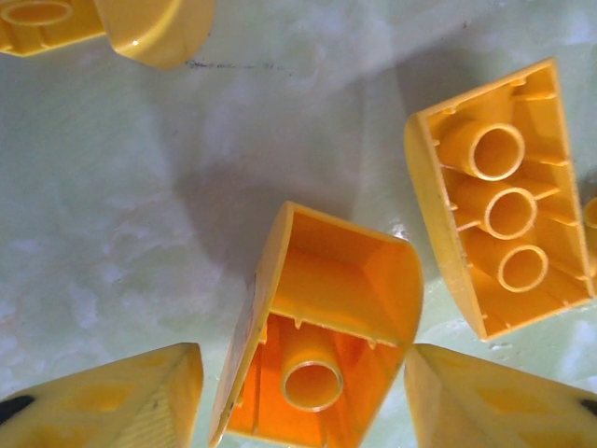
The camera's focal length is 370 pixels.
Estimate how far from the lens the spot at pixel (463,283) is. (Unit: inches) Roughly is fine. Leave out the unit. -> 4
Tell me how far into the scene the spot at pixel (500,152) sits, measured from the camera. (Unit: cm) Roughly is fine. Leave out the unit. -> 9
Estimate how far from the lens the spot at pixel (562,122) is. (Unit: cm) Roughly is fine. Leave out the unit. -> 8
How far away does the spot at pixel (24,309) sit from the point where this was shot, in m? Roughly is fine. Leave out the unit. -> 0.11
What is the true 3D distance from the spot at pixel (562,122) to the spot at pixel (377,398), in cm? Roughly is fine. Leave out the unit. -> 8
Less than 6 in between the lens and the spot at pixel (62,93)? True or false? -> true
